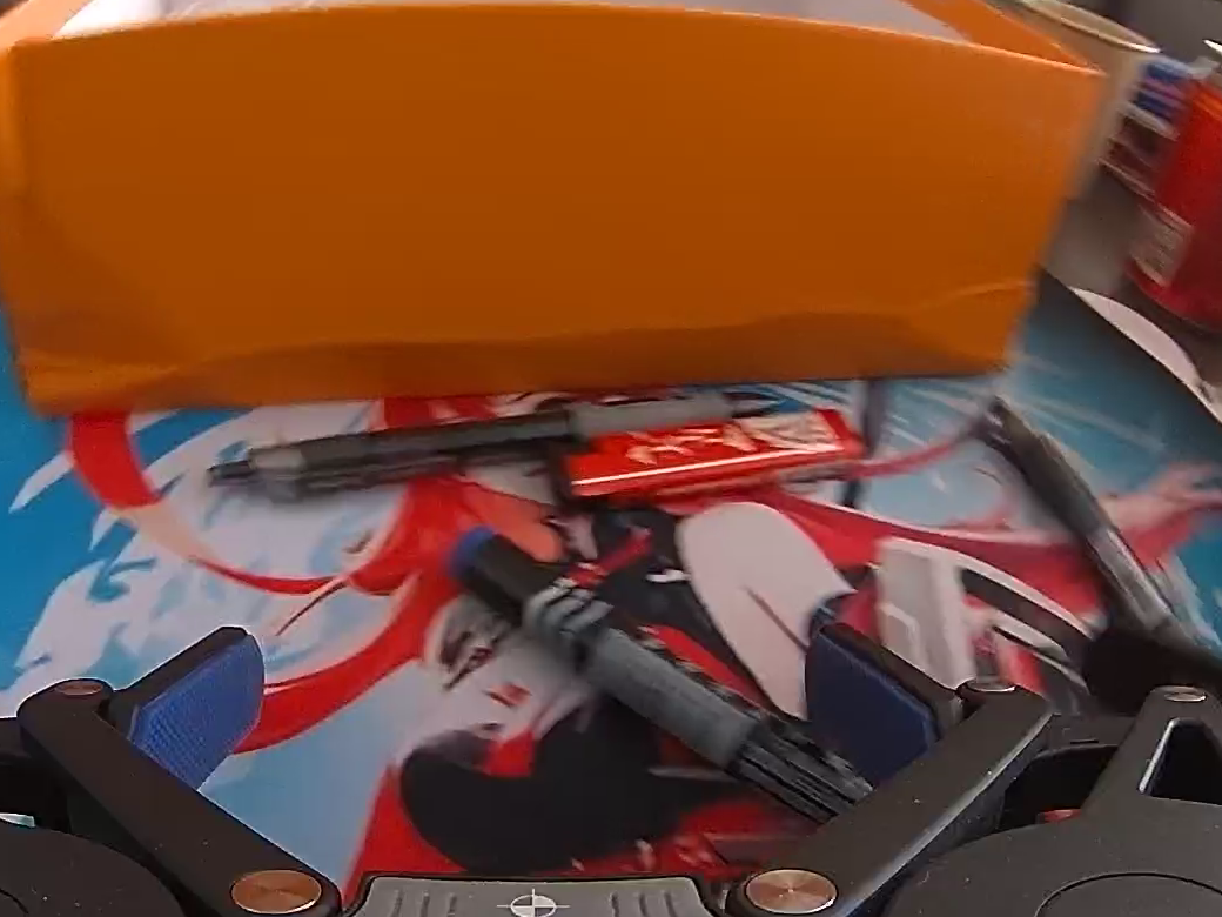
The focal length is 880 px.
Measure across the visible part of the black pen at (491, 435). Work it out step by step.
Actual span: about 12.9 cm
Edges: (226, 482), (732, 393)
Span in pixels = sqrt((732 - 226)^2 + (482 - 393)^2) = 514 px
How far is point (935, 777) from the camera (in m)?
0.073
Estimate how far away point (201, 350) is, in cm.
20.6
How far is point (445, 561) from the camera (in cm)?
18.9
